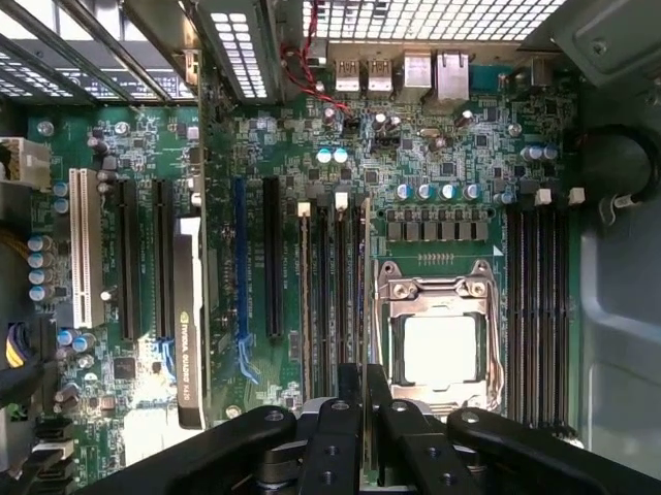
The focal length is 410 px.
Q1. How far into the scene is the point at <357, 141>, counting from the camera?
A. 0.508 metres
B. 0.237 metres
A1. B

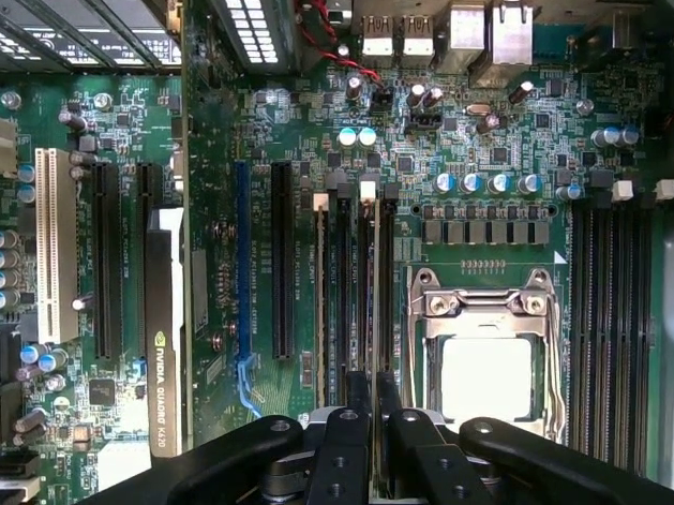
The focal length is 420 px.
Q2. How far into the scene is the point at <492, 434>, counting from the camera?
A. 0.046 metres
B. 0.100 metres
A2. B

